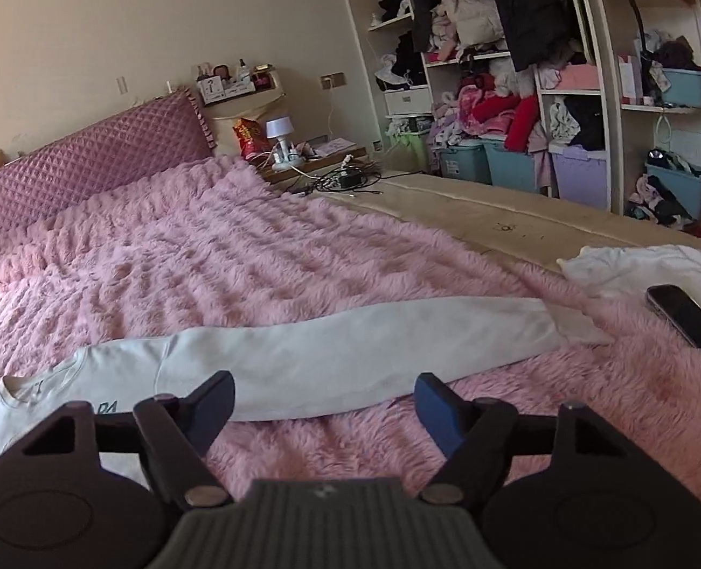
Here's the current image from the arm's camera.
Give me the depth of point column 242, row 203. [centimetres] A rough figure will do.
Close to 119 cm.
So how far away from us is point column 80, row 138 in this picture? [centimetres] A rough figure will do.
160 cm.
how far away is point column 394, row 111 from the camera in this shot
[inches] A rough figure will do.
I'd say 100 in.
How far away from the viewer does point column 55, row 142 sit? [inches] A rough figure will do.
It's about 62 in away.
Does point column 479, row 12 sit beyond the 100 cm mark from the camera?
Yes.
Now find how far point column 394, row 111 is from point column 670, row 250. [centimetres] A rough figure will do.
Close to 234 cm.
